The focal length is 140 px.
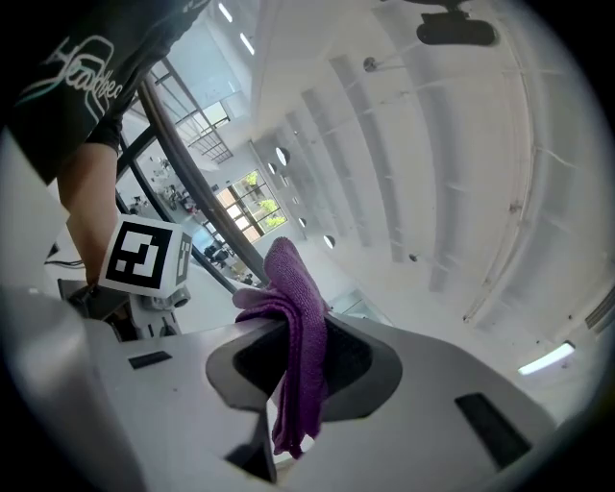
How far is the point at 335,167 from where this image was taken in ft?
13.849

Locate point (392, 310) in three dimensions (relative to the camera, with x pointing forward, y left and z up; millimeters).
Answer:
(3591, -2423, -1978)

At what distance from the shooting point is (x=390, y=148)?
2469 millimetres

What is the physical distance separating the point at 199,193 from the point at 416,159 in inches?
125.84

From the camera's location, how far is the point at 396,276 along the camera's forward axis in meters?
4.300

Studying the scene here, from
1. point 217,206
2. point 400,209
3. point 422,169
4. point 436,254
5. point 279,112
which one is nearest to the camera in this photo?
point 217,206

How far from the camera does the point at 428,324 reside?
2.737 meters

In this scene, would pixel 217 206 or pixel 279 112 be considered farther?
pixel 279 112

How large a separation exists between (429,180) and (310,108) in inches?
145.47

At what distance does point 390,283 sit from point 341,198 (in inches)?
131.67

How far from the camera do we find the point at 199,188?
0.489 meters

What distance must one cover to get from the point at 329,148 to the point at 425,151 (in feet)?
9.157

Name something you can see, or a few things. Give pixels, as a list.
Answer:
- folded purple cloth (299,336)

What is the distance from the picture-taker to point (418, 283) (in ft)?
11.958

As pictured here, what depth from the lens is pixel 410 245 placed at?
3.506m

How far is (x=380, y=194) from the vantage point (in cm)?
340.0

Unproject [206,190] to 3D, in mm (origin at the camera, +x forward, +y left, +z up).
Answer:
(509, 420, 212)
